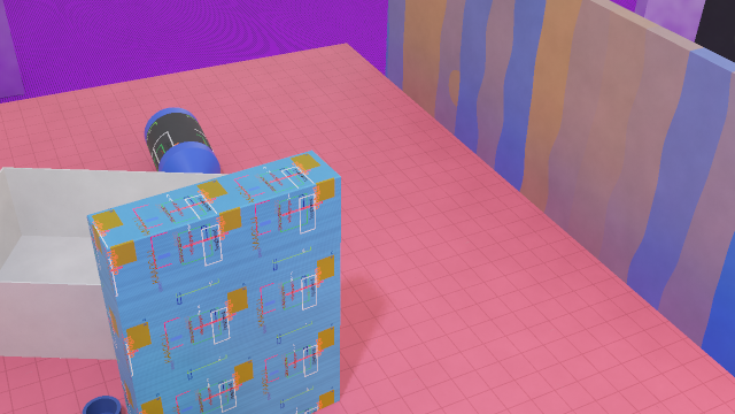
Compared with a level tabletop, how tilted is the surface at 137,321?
90°.
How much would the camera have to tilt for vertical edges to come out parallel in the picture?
34°.
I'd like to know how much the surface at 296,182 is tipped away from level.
1°.
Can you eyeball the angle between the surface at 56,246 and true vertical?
90°.
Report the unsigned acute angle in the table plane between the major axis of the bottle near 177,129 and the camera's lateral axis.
67°.
